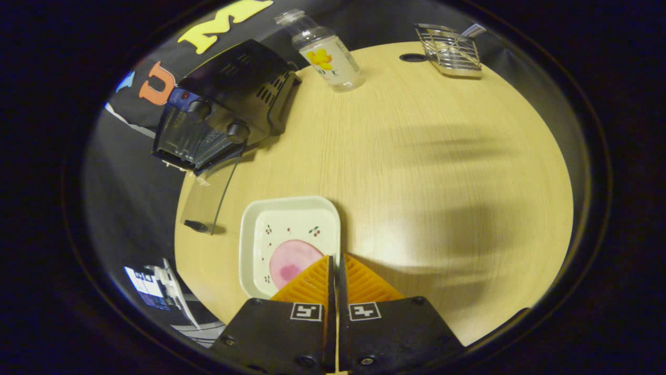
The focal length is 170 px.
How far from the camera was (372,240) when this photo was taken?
13.5 centimetres

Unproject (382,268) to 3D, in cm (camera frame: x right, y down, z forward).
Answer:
(4.2, 7.6, 12.2)

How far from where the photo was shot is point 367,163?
0.161 m

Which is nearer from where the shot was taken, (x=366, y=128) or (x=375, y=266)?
(x=375, y=266)

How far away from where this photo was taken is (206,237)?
0.275m

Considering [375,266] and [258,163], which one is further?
[258,163]

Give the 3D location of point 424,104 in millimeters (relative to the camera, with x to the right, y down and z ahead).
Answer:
(105, -109, 150)

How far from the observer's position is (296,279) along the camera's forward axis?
9.8cm

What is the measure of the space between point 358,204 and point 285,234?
88 mm

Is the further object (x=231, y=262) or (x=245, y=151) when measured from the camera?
(x=245, y=151)

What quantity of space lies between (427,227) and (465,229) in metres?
0.035

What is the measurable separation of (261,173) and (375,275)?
21.7 cm

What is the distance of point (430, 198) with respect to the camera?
123mm

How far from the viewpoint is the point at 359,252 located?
13.5 cm

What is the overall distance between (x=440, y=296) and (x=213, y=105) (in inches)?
12.75

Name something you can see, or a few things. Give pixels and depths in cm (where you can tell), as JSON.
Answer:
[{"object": "white square tray", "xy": [253, 224], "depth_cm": 19.4}, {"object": "oven", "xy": [227, 93], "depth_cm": 15.0}, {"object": "wire holder", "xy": [451, 48]}, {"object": "clear bottle", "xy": [325, 53]}]

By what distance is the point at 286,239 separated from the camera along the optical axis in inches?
6.69

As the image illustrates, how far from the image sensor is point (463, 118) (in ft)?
0.403
